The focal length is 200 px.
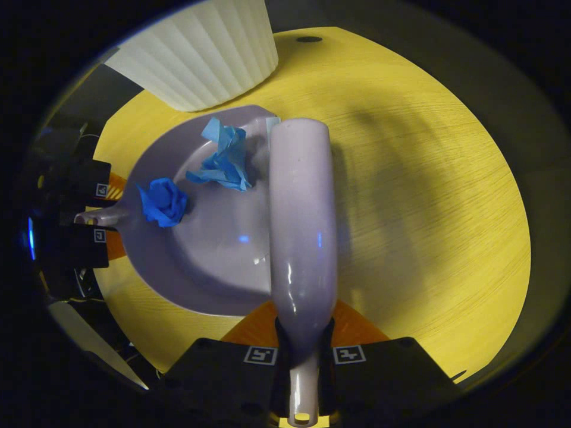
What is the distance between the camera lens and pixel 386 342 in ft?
0.19

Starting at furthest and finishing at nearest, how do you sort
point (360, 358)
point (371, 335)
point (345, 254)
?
point (345, 254) > point (371, 335) > point (360, 358)

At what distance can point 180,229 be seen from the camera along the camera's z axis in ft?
0.63

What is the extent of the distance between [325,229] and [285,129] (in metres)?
0.07

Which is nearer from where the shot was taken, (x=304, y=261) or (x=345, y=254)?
(x=304, y=261)

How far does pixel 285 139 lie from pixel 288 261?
0.08 metres

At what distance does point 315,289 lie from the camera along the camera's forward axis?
0.307 ft

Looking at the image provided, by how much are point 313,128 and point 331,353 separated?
0.459ft

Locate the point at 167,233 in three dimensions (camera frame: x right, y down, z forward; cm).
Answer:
(-13.9, 2.4, 19.2)

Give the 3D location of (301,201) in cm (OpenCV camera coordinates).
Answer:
(0.9, -0.8, 10.4)

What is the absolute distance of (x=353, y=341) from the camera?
0.239ft

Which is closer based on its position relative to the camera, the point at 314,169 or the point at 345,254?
the point at 314,169

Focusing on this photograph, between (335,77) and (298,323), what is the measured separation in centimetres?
29.1

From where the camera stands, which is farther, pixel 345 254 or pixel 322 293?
pixel 345 254

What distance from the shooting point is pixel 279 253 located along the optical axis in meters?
0.10

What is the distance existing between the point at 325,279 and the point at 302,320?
1.13 inches

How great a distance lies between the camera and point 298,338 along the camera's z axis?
0.279ft

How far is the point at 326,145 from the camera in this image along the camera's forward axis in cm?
11.3

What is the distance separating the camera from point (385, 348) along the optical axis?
55mm

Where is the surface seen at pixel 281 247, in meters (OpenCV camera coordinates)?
(-0.003, 0.021, 0.102)

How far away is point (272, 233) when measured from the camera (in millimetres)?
109

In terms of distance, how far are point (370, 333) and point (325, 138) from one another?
136mm

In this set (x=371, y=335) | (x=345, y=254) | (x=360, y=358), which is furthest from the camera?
(x=345, y=254)
